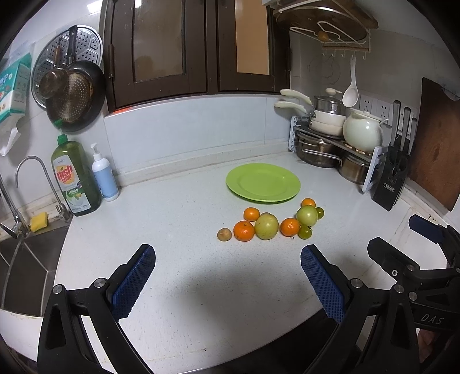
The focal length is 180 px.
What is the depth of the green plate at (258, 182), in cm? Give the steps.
Physical span ≈ 22.2 cm
Opposite edges: (226, 177), (300, 187)
Span in pixels = √((300 − 226)² + (187 − 177)²) = 75 px
Depth = focal length × physical span ÷ span in pixels = 180 × 22.2 ÷ 75 = 53.3 cm
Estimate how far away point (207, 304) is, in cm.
23.8
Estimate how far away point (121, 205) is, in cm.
45.3
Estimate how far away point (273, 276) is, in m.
0.277
